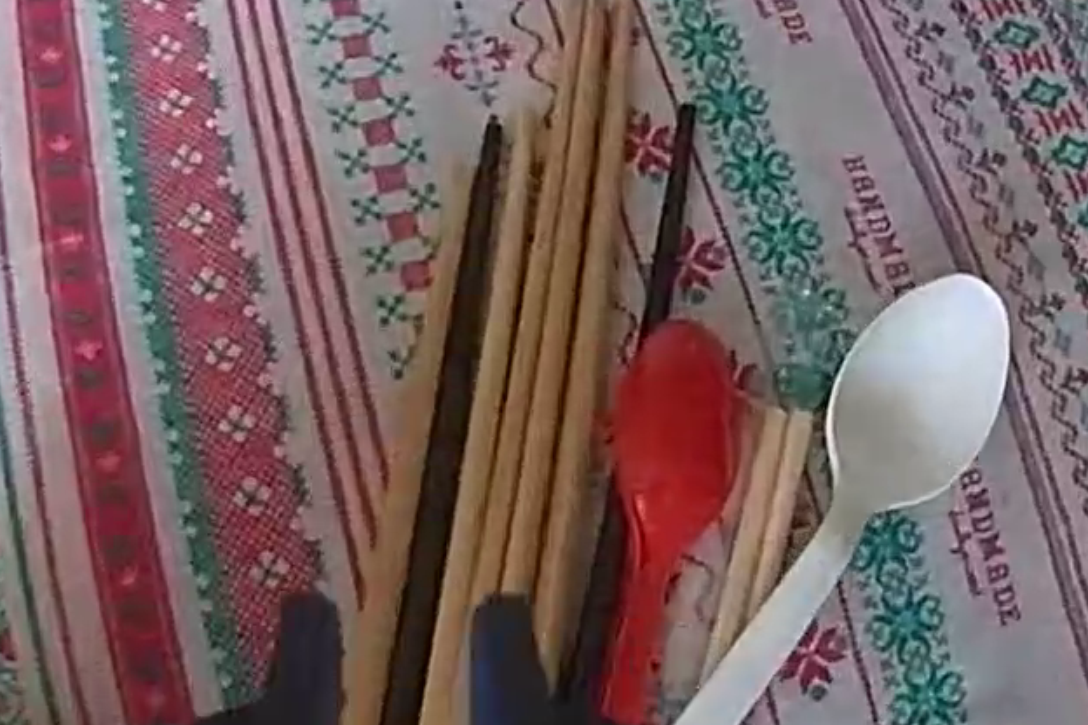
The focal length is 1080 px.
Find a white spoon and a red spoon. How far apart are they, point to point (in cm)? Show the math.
White spoon: pixel (918, 387), depth ≈ 20.2 cm
Red spoon: pixel (675, 403), depth ≈ 20.1 cm
Gap in the image plane ≈ 5.3 cm
Depth gap = 20.2 - 20.1 = 0.1 cm
Total distance = √(gap in the image plane² + depth gap²) = √(5.3² + 0.1²) = 5.3 cm
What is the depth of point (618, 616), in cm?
19.5
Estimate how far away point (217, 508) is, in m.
0.202
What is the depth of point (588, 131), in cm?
22.1
